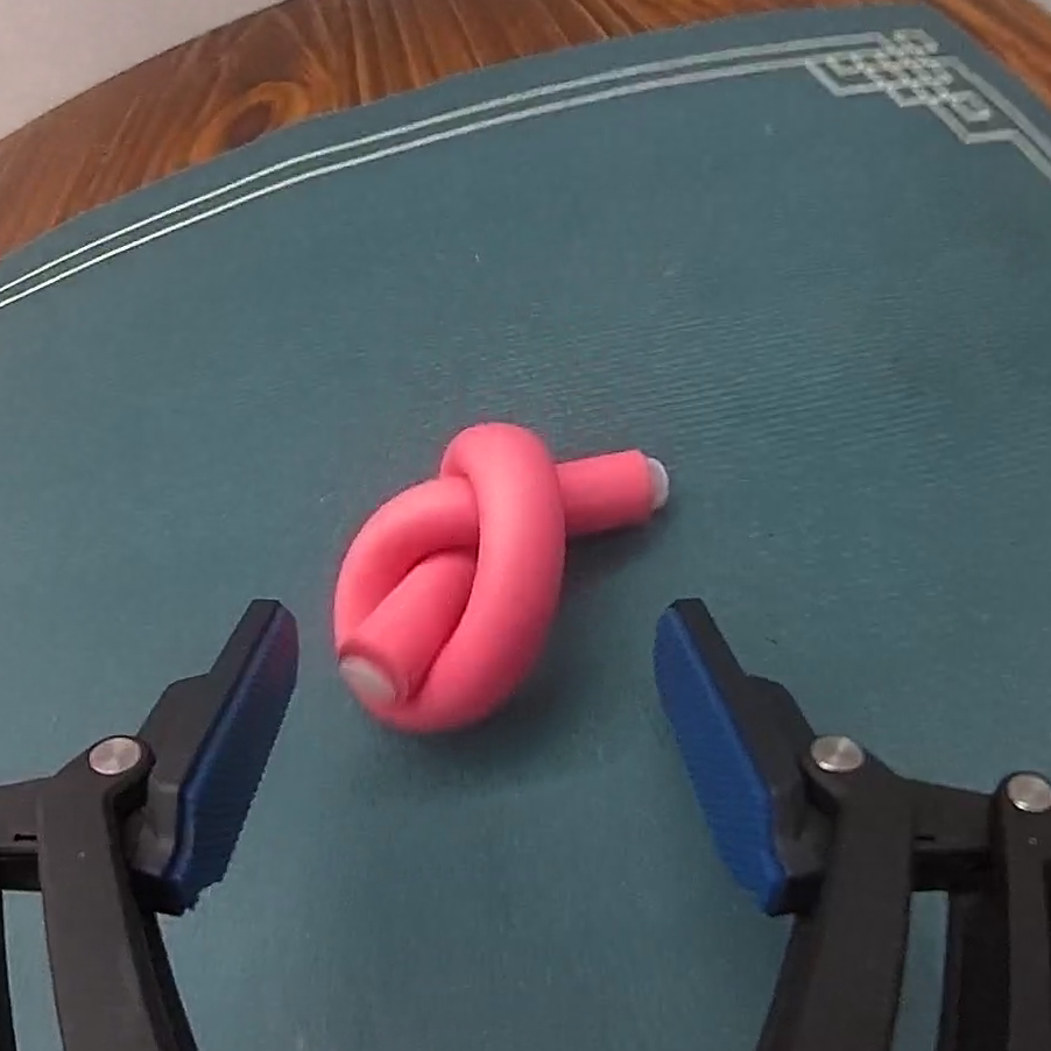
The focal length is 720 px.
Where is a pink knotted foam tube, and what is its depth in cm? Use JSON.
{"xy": [460, 590], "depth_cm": 12.9}
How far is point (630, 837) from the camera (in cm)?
11.6
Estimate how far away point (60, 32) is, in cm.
41.5
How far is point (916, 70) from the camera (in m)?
0.227
